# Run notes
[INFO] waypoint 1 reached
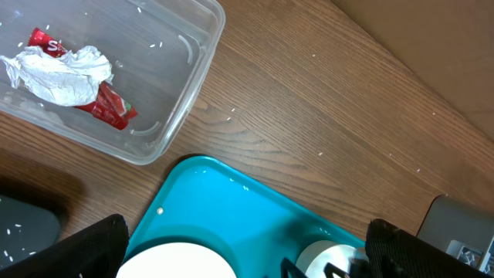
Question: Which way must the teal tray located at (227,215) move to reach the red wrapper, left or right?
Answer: left

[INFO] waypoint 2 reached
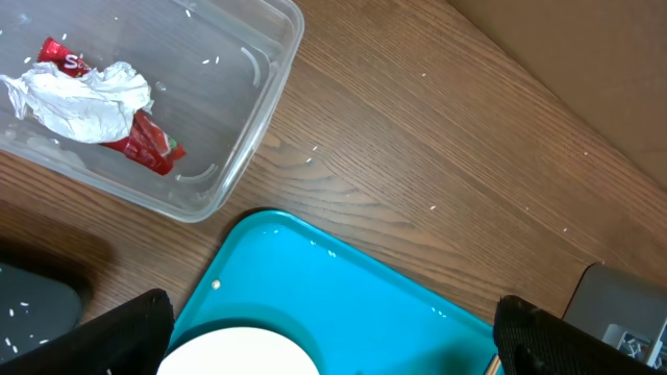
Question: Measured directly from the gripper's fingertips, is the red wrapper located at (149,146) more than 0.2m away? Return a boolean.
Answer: true

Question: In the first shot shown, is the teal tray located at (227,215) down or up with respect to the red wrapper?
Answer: down

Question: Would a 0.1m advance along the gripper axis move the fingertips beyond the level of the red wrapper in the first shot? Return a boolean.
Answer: false

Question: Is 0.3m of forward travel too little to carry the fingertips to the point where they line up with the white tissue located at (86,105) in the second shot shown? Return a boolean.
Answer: false

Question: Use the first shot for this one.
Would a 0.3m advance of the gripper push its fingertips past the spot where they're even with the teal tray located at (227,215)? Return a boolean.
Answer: true

